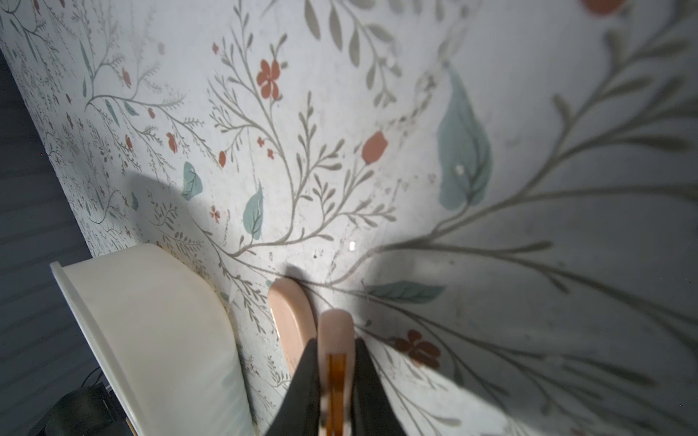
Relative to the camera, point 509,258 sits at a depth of 6.2 cm.
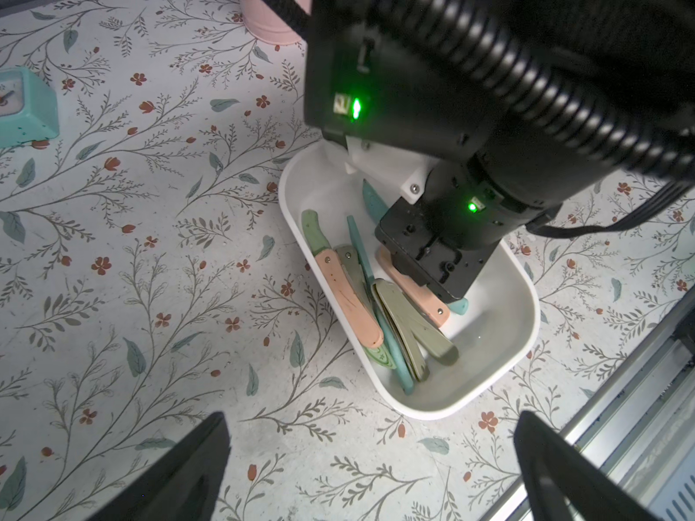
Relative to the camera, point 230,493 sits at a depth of 25.0 cm.
